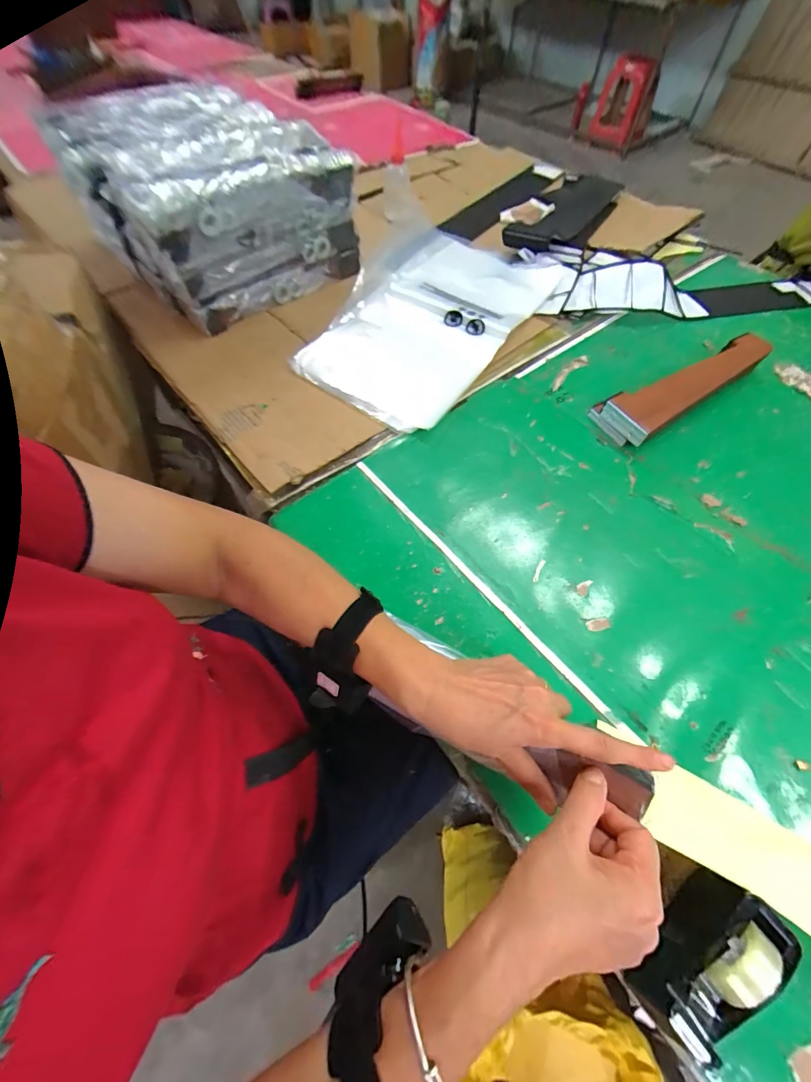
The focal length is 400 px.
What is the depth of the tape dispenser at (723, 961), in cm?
30.0
